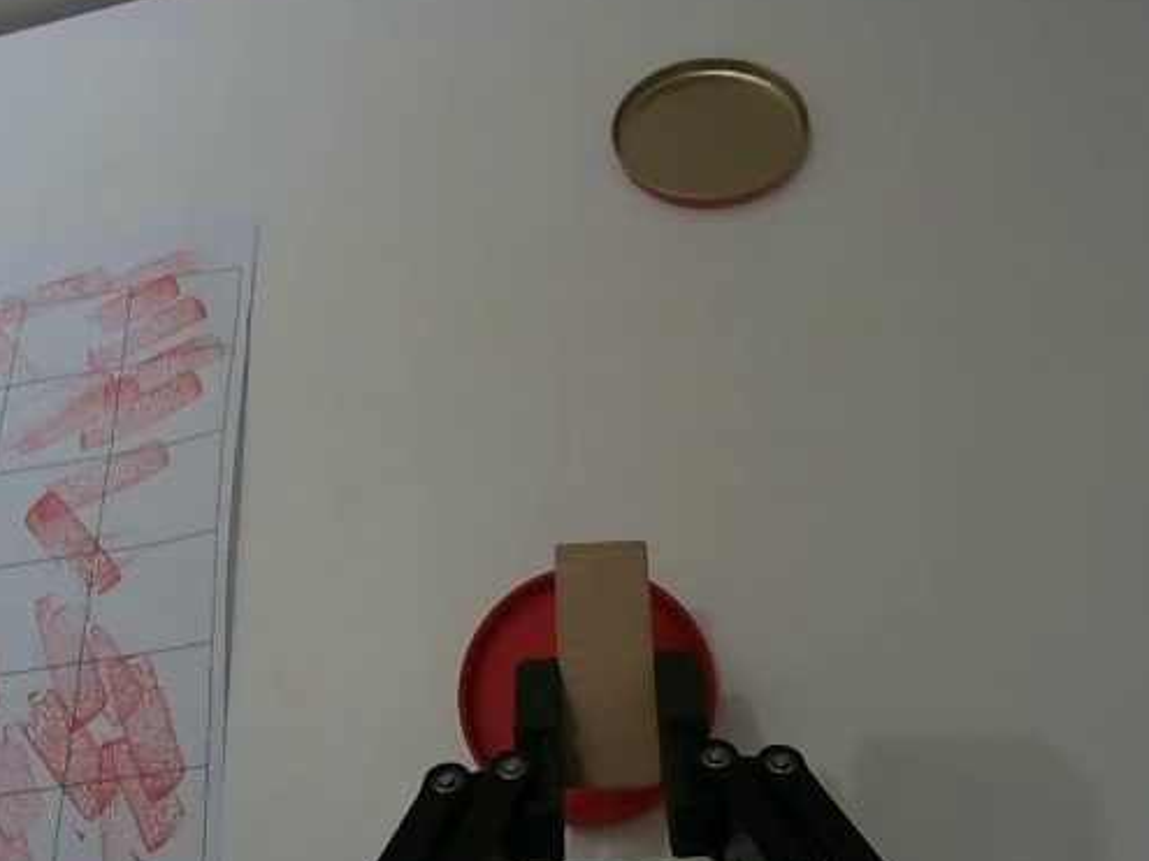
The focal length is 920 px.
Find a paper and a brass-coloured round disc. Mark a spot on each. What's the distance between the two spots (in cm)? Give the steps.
Paper: pixel (40, 407), depth ≈ 29.4 cm
Brass-coloured round disc: pixel (711, 133), depth ≈ 31.1 cm
Difference across the image ≈ 23.9 cm
Depth difference = 31.1 - 29.4 = 1.7 cm
Distance = √(difference across the image² + depth difference²) = √(23.9² + 1.7²) = 24.0 cm
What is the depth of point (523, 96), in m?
0.332
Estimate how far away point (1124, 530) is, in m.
0.235
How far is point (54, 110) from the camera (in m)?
0.359
